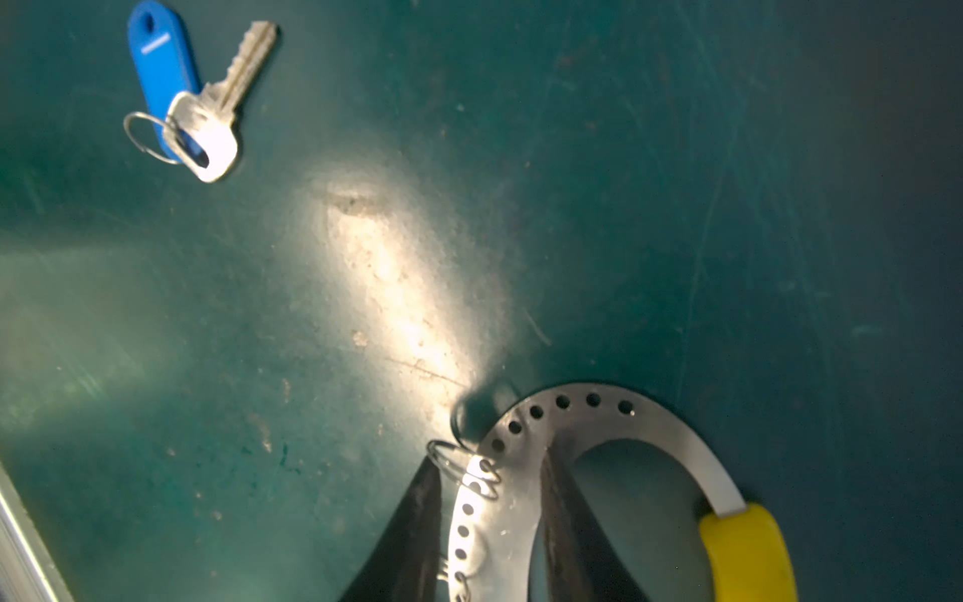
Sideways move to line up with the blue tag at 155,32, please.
left by 110 millimetres
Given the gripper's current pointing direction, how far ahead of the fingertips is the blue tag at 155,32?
70 millimetres
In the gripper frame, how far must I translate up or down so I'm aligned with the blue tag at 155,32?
up by 107 millimetres
